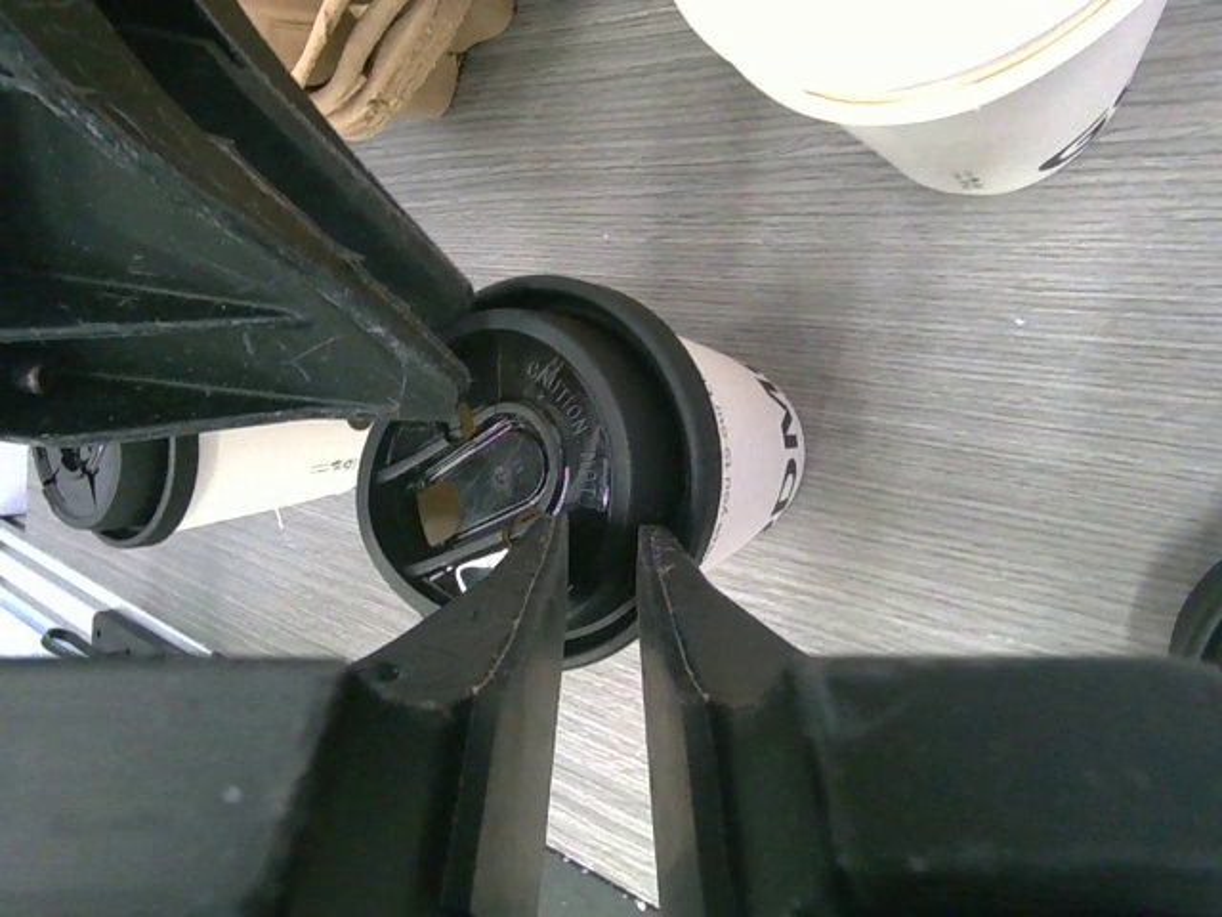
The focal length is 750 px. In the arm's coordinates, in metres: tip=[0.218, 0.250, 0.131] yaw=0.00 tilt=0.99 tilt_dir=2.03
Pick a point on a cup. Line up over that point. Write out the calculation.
Cup: at (600, 419)
Spot straight below the gripper: (599, 548)
Offset right in the picture ≈ 0.001 m
Offset up in the picture ≈ 0.025 m
Picture right, in the arm's axes = (cos(yaw), sin(yaw)) = (cos(0.00), sin(0.00)) = (1.000, 0.000)
Picture up, in the arm's axes = (-sin(yaw), cos(yaw)) = (0.000, 1.000)
Move = offset right · picture right + offset up · picture up = 0.001 · (1.000, 0.000) + 0.025 · (0.000, 1.000) = (0.001, 0.025) m
New position = tip + move = (0.218, 0.250) + (0.001, 0.025) = (0.219, 0.275) m
Length of the move = √(0.001² + 0.025²) = 0.025 m
Lined up to begin with (within 0.02 m)? 0.025 ≥ 0.02, so no
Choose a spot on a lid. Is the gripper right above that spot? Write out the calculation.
Lid: at (846, 48)
Spot straight below the gripper: (599, 548)
Offset right in the picture ≈ 0.050 m
Offset up in the picture ≈ 0.081 m
Picture right, in the arm's axes = (cos(yaw), sin(yaw)) = (cos(0.00), sin(0.00)) = (1.000, 0.000)
Picture up, in the arm's axes = (-sin(yaw), cos(yaw)) = (0.000, 1.000)
Move = offset right · picture right + offset up · picture up = 0.050 · (1.000, 0.000) + 0.081 · (0.000, 1.000) = (0.050, 0.081) m
New position = tip + move = (0.218, 0.250) + (0.050, 0.081) = (0.268, 0.331) m
Length of the move = √(0.050² + 0.081²) = 0.095 m
Lined up (within 0.02 m)? 0.095 ≥ 0.02, so no
